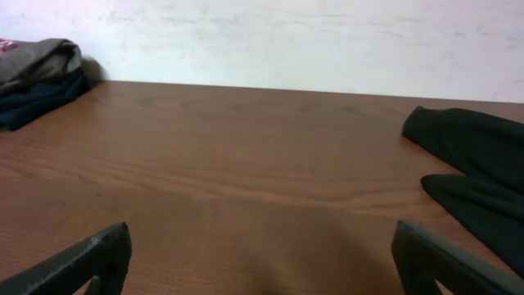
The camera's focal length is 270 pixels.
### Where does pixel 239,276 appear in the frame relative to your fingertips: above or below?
below

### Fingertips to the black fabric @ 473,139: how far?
441 millimeters

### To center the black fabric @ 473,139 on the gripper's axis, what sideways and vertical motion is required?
right by 319 millimeters; down by 83 millimeters

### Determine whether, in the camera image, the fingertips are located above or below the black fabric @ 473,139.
below

